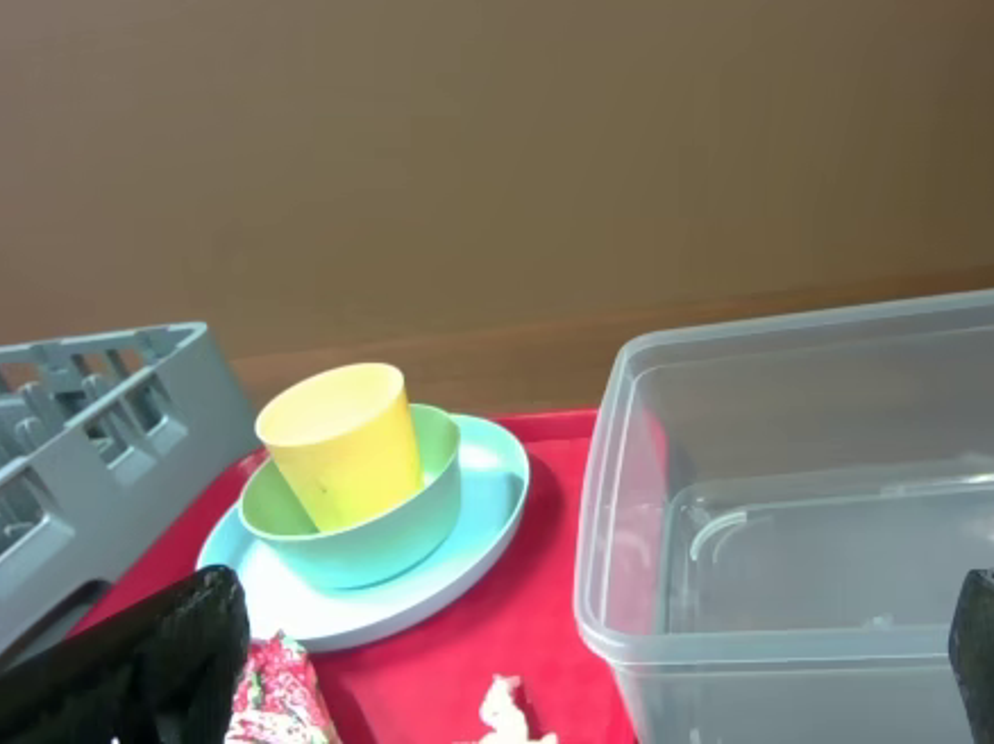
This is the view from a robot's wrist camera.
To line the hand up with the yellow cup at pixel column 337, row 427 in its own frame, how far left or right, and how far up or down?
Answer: Left: 12.8 centimetres, down: 11.7 centimetres
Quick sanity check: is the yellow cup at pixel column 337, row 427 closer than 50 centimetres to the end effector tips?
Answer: Yes
